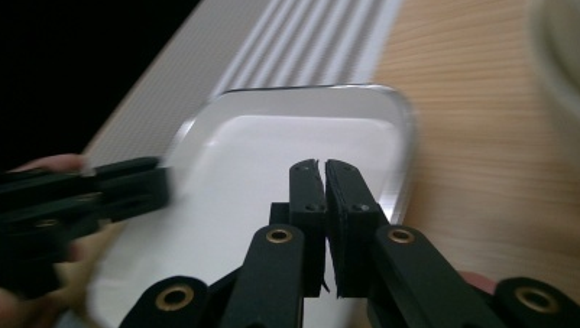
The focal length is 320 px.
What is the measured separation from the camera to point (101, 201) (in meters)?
0.17

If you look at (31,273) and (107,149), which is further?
(107,149)

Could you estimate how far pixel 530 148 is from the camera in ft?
0.42

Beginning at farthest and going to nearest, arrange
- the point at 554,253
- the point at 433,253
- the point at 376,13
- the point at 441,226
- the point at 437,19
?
the point at 376,13
the point at 437,19
the point at 441,226
the point at 554,253
the point at 433,253

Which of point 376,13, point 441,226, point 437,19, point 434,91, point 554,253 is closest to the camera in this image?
point 554,253

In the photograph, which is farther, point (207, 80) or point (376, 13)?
point (207, 80)

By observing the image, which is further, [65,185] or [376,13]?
[376,13]

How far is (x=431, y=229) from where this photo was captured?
12.9 centimetres

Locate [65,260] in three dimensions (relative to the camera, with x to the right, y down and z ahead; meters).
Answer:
(-0.106, 0.046, 0.149)

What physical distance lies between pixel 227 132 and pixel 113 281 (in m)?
0.11

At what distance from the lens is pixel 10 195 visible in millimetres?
166

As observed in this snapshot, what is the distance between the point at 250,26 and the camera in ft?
1.01

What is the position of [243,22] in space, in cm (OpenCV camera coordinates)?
(-4.7, -14.4, 32.1)

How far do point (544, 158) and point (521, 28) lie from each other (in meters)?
0.08

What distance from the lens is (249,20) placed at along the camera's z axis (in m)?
0.32

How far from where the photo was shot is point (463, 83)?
162 millimetres

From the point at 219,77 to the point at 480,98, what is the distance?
206mm

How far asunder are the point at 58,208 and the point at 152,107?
0.17 metres

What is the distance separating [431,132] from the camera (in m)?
0.15

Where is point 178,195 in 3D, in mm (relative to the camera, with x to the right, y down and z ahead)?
(-72, 21, 204)

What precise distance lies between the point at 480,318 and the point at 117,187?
0.18m

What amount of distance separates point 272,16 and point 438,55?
0.17m

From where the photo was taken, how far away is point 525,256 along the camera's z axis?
0.11 m
